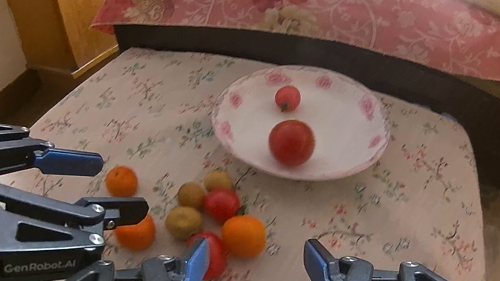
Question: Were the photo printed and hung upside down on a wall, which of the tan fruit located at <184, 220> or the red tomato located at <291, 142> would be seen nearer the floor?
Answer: the red tomato

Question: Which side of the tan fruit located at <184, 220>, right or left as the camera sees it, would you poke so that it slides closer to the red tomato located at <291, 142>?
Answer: left

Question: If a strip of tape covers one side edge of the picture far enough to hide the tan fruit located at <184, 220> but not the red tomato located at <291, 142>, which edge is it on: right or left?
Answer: left

